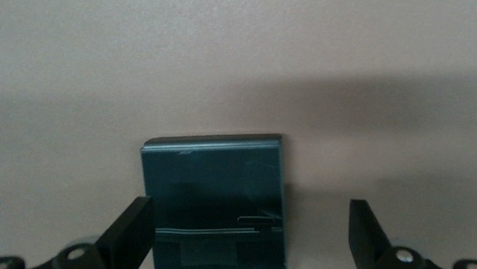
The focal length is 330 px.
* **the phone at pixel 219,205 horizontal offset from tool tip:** 0.018 m to the left
